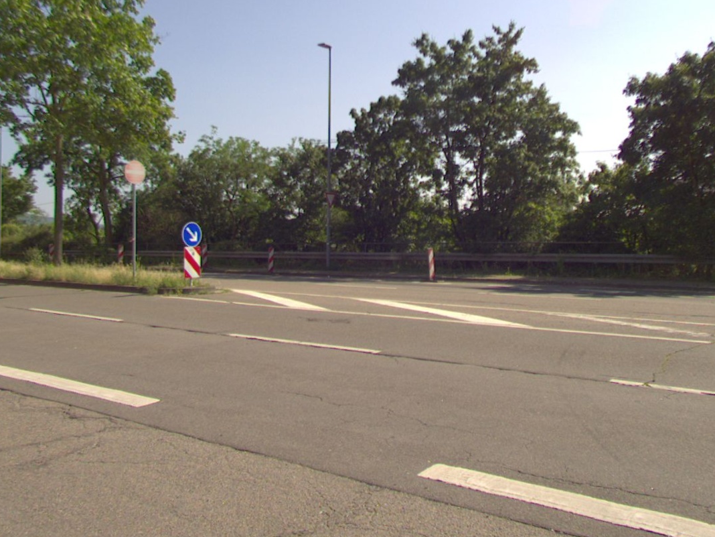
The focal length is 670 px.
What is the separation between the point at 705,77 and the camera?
836 inches

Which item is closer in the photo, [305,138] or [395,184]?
[395,184]

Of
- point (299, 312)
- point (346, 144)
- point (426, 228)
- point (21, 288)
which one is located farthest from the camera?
point (346, 144)

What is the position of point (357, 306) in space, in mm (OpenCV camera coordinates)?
(6, 692, 12790)

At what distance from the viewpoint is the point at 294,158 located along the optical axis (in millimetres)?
34411

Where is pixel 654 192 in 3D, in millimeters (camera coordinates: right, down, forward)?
(10521, -2612, 23206)

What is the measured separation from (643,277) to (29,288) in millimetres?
18952

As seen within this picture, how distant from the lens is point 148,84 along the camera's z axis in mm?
22091

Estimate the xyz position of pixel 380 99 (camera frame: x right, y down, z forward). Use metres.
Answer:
(1.09, -7.77, 31.13)

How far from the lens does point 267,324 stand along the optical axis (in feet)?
35.5

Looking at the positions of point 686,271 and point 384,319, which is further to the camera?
point 686,271

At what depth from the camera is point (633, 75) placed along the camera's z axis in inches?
899

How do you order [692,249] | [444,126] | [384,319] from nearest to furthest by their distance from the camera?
[384,319]
[692,249]
[444,126]

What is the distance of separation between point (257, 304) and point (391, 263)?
16.6 meters

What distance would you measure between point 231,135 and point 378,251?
516 inches

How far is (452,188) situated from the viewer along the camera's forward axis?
1207 inches

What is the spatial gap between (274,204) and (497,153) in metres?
13.4

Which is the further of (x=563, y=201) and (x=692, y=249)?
(x=563, y=201)

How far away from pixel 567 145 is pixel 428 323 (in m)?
19.0

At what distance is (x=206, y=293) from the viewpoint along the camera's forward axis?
52.4 feet

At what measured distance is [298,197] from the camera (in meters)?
33.5

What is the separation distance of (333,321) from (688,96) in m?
16.1

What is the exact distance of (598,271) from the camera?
23624 millimetres
